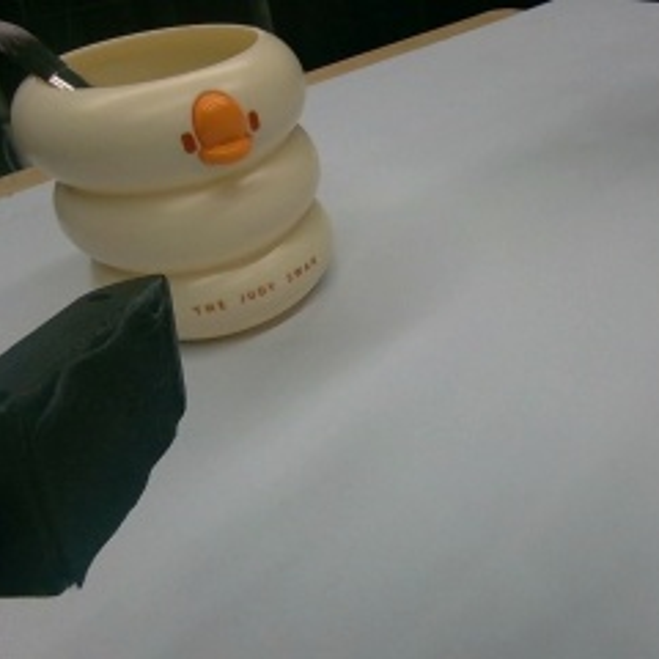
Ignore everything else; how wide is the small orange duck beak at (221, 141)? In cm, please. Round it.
2 cm or so.
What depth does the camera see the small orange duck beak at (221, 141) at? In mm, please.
190 mm, roughly.
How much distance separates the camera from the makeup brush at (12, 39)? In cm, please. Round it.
Roughly 20 cm from the viewpoint.
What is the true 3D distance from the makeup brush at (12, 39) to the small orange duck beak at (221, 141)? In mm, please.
83 mm
